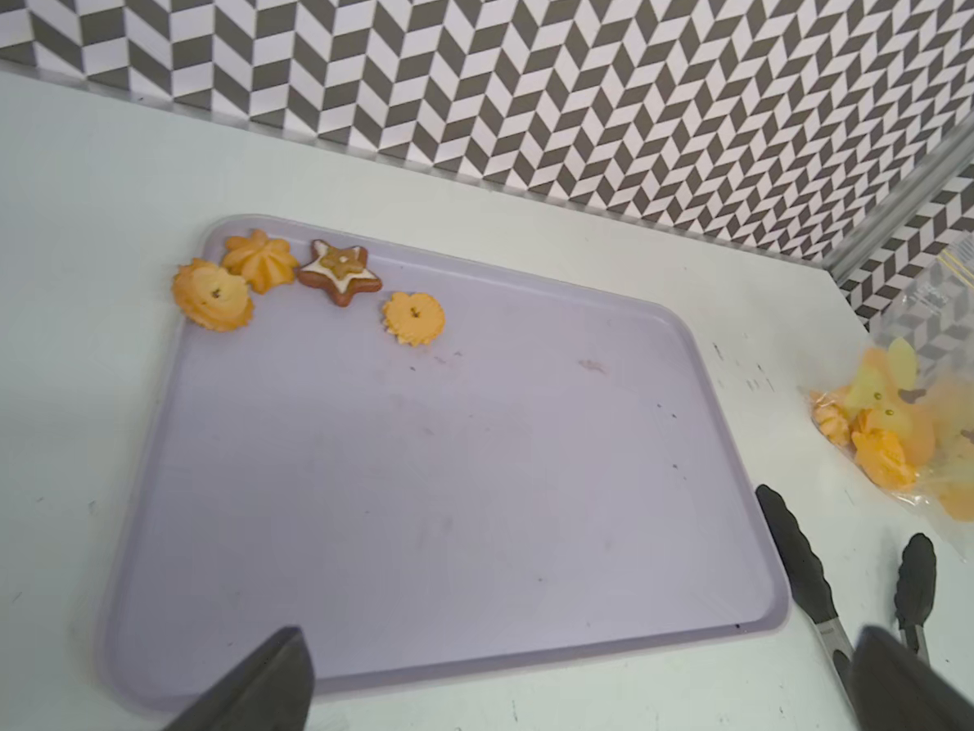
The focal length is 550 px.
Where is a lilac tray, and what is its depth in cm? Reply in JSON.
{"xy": [476, 503], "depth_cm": 33.5}
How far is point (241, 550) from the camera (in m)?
0.261
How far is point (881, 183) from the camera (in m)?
0.722
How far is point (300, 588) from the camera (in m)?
0.263
